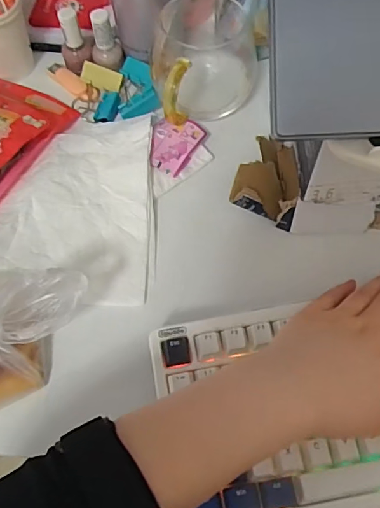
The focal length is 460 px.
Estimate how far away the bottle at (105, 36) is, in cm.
46.7
